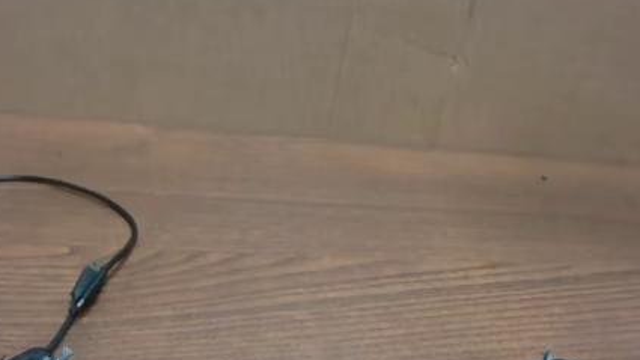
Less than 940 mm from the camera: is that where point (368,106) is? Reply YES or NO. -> YES.
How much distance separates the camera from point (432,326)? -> The depth is 14.2 in.
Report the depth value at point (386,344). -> That's 13.2 in.
